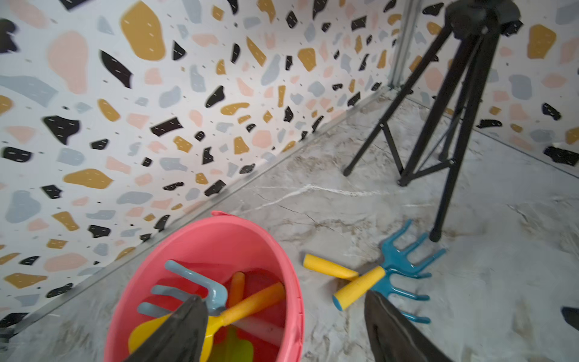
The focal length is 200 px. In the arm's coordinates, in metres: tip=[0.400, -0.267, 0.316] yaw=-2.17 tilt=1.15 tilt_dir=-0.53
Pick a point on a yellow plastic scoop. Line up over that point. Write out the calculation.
Yellow plastic scoop: pixel (272, 294)
Where the gripper would land: (314, 344)
Offset right in the picture ≈ -0.056 m
Offset up in the picture ≈ 0.056 m
Picture right, in the arm's axes = (cos(yaw), sin(yaw)) = (cos(-2.17), sin(-2.17)) = (-0.564, -0.826)
Picture up, in the arm's axes = (-sin(yaw), cos(yaw)) = (0.826, -0.564)
Move = offset right · picture right + offset up · picture up = -0.056 · (-0.564, -0.826) + 0.056 · (0.826, -0.564) = (0.078, 0.015) m
New position = tip + move = (0.400, -0.267) + (0.078, 0.015) = (0.478, -0.252) m
Distance to move = √(0.078² + 0.015²) = 0.079 m
Lined up before moving (within 0.02 m)? 0.079 ≥ 0.02, so no
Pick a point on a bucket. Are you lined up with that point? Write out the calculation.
Bucket: pixel (222, 245)
Where the gripper would land: (314, 344)
Offset right in the picture ≈ -0.123 m
Offset up in the picture ≈ 0.107 m
Picture right, in the arm's axes = (cos(yaw), sin(yaw)) = (cos(-2.17), sin(-2.17)) = (-0.564, -0.826)
Picture up, in the arm's axes = (-sin(yaw), cos(yaw)) = (0.826, -0.564)
Move = offset right · picture right + offset up · picture up = -0.123 · (-0.564, -0.826) + 0.107 · (0.826, -0.564) = (0.158, 0.041) m
New position = tip + move = (0.400, -0.267) + (0.158, 0.041) = (0.558, -0.226) m
Distance to move = √(0.158² + 0.041²) = 0.163 m
Lined up (within 0.02 m)? 0.163 ≥ 0.02, so no
